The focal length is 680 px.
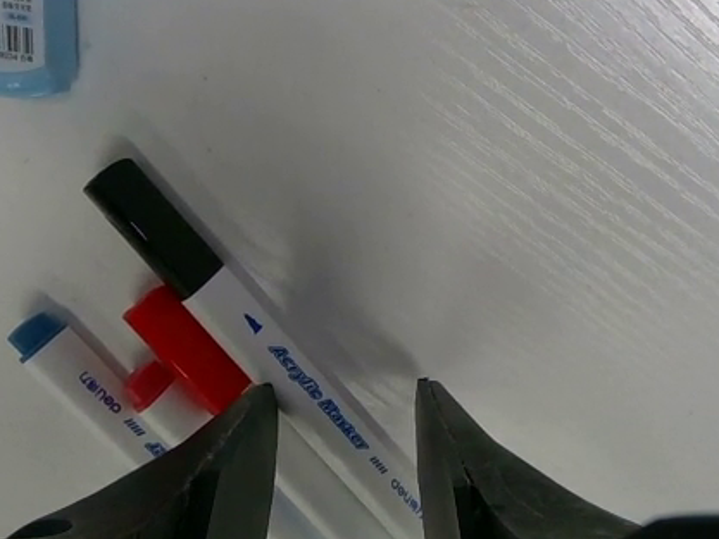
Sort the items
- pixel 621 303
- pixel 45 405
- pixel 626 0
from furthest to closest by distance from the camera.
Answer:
pixel 45 405
pixel 621 303
pixel 626 0

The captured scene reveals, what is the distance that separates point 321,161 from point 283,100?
0.01 meters

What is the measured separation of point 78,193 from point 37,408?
5.9cm

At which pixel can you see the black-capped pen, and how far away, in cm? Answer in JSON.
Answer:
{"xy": [261, 348], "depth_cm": 15.4}

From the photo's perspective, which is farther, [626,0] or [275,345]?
[275,345]

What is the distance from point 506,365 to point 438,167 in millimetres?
48

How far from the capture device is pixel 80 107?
0.464 feet

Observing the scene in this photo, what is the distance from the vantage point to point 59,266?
15.5 centimetres

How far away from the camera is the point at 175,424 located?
6.20 inches

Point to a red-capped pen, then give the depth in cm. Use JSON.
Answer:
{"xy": [180, 348], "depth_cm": 15.1}

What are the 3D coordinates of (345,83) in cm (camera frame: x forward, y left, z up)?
(13.4, 0.3, 3.6)

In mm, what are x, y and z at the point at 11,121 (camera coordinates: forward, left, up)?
(144, 72, 31)

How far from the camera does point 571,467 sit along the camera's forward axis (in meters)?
0.16

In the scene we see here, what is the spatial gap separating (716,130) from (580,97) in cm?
2.7

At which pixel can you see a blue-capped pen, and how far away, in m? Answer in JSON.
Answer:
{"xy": [73, 365], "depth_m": 0.156}

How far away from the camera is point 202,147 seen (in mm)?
142

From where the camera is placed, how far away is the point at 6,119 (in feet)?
0.47

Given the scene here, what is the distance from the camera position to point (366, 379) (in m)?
0.16

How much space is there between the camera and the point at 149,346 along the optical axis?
0.15m

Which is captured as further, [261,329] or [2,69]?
[261,329]
